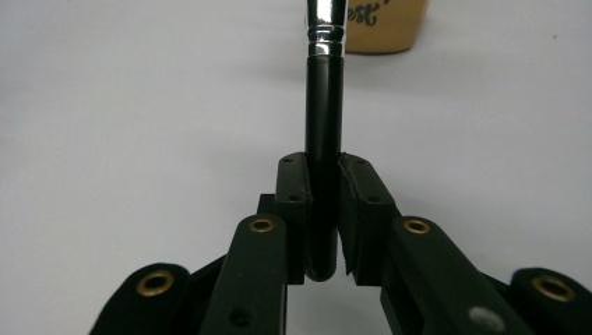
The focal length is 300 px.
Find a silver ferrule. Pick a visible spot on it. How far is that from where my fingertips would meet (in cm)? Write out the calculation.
Where the fingertips would meet: pixel (319, 185), depth ≈ 11.2 cm
Silver ferrule: pixel (321, 31), depth ≈ 8.1 cm
Forward = object depth - fingertip depth = 8.1 - 11.2 = -3.1 cm
Right of the fingertips ≈ -0.2 cm
Down from the fingertips ≈ -4.3 cm
Distance = √(forward² + right² + down²) = √((-3.1)² + (-0.2)² + (-4.3)²) = 5.3 cm
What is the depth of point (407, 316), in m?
0.061
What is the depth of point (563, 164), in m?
0.137
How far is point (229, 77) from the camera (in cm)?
22.1
